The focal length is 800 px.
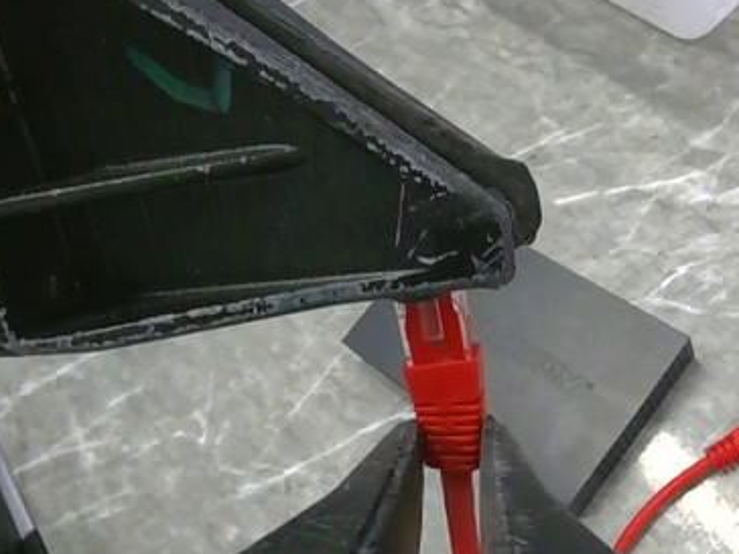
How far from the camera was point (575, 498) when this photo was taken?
0.350 meters

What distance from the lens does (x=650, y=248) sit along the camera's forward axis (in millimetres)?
416

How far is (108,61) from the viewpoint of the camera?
0.127 m

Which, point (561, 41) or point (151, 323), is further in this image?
point (561, 41)

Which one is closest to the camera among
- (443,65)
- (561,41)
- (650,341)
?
(650,341)

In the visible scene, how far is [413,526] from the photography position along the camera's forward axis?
4.83 inches

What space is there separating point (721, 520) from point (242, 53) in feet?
1.031

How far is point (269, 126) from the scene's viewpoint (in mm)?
125

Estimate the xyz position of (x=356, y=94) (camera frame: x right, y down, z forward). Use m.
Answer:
(-0.002, -0.028, 0.127)

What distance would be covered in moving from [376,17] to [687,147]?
10.22 inches

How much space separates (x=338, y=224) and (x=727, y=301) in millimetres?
316

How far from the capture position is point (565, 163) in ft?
1.523

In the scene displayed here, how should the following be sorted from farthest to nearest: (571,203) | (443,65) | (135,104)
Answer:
(443,65)
(571,203)
(135,104)

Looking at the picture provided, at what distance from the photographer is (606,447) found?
0.352 m

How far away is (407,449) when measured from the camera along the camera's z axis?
12.5 centimetres

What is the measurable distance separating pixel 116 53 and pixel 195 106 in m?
0.013

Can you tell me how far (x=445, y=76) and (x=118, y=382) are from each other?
0.961 feet

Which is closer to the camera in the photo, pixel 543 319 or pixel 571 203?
pixel 543 319

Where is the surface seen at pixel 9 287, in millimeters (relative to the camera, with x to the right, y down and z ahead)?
(-55, 2, 131)

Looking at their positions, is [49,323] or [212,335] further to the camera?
[212,335]

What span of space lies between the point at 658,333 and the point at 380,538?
0.307 metres

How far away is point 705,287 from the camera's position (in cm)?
39.2

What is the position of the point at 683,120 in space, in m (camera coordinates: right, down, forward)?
(0.178, -0.089, 0.442)
